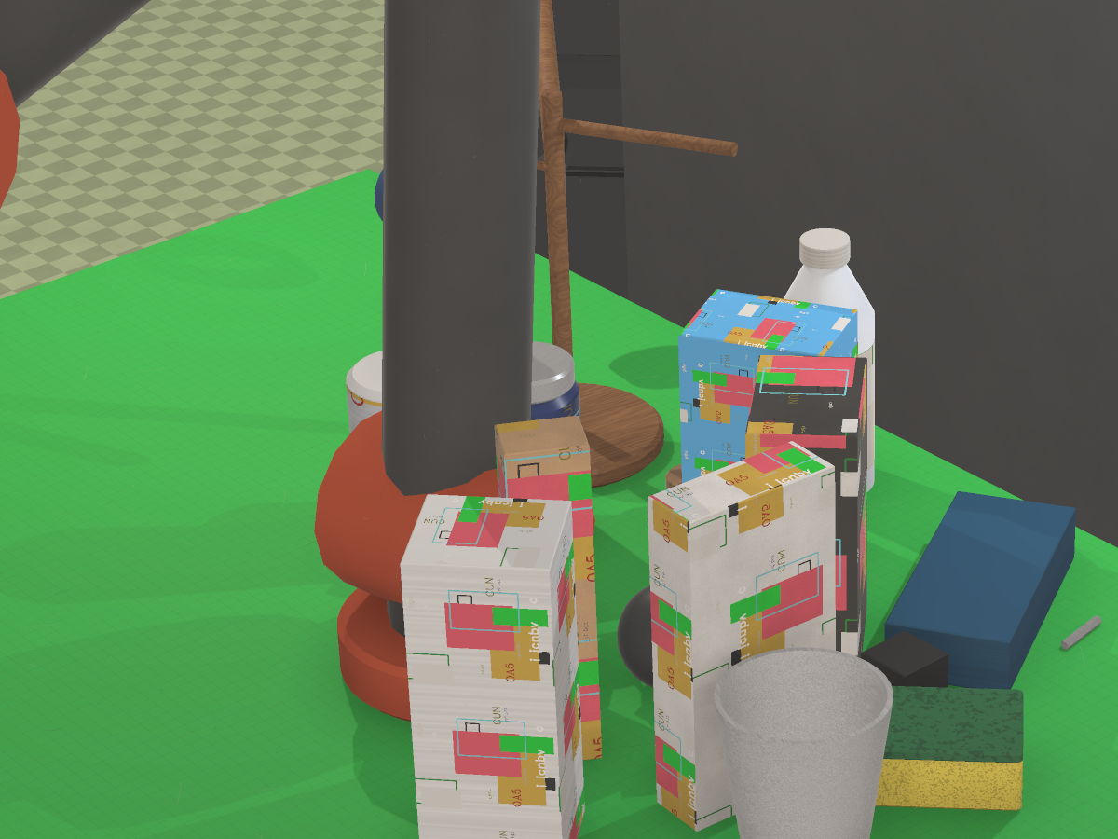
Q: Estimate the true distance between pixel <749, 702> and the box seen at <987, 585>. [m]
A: 0.23
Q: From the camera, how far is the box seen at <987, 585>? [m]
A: 2.06
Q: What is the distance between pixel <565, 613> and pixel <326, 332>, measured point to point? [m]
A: 0.65
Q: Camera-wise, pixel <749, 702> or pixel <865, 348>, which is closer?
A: pixel <749, 702>
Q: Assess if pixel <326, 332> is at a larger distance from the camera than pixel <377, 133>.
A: nope
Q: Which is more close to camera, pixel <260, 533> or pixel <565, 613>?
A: pixel <565, 613>
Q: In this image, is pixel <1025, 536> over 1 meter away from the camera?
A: yep
